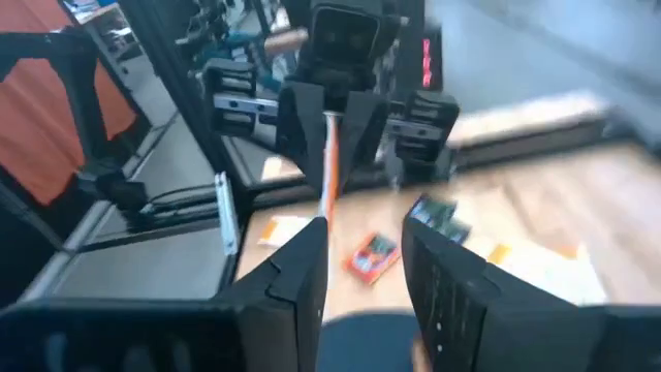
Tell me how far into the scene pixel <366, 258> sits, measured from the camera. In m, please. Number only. 0.53
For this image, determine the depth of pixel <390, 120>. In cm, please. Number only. 25
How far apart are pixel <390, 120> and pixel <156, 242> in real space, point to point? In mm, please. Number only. 2256
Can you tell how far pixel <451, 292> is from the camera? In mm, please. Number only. 69
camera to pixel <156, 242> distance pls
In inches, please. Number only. 84
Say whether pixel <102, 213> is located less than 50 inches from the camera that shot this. no
